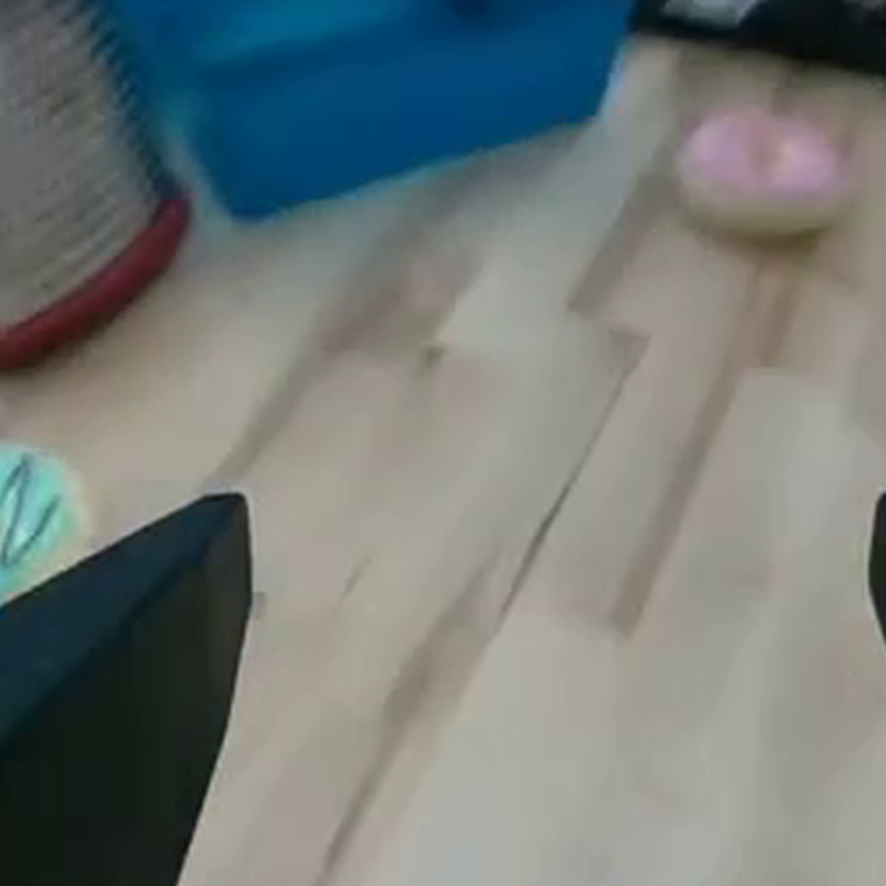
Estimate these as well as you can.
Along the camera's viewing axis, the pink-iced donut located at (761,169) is 56.7 cm out.
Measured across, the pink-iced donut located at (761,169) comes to 8.4 cm.
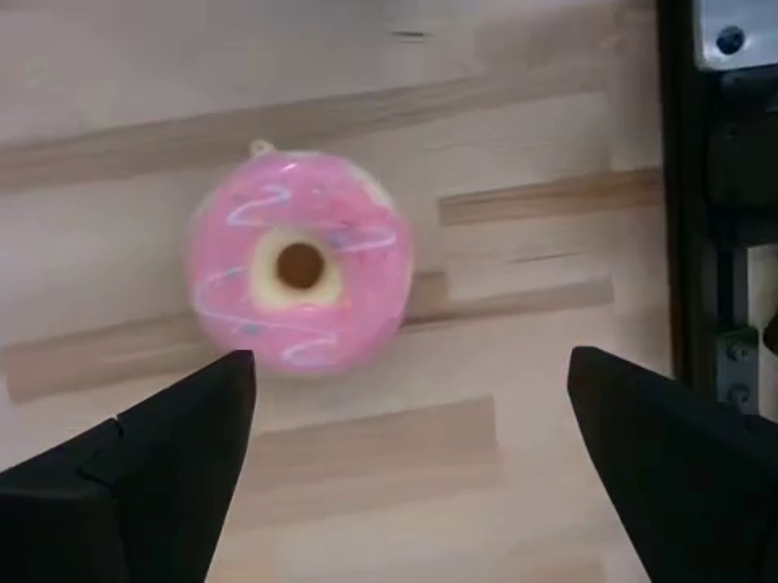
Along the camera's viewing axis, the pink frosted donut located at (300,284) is 19.7 cm out.
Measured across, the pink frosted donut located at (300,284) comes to 8.3 cm.
